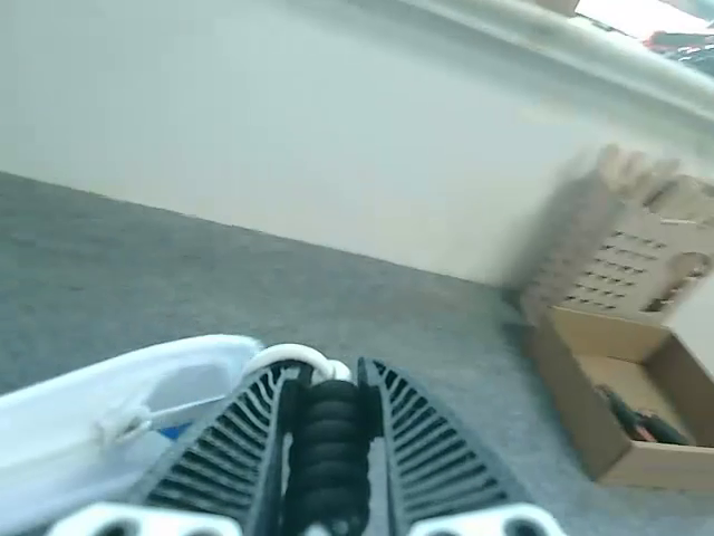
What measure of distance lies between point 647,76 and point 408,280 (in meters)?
0.35

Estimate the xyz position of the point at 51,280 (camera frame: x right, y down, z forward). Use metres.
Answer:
(-0.275, 0.011, 0.436)

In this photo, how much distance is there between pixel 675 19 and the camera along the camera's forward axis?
553 mm

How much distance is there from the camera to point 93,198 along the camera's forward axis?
0.56 metres

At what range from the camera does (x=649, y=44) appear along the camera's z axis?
55.9 centimetres

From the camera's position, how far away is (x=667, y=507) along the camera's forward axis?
0.47 metres

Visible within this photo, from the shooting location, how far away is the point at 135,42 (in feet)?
1.64

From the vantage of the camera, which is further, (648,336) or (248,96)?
(648,336)

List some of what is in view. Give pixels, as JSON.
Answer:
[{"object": "pouch", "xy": [100, 413]}, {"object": "open cardboard box", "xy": [624, 413]}]

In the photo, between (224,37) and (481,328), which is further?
(481,328)

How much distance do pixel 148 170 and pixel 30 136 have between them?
12.0cm

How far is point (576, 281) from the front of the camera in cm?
60.7

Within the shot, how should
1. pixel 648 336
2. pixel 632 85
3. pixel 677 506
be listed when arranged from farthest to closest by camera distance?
pixel 648 336, pixel 632 85, pixel 677 506

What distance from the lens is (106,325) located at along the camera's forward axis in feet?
1.37

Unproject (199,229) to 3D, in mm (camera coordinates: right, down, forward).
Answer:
(-197, -45, 578)

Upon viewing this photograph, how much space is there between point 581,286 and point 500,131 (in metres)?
0.21

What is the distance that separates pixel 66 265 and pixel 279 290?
0.644 ft

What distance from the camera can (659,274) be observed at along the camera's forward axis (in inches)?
24.06
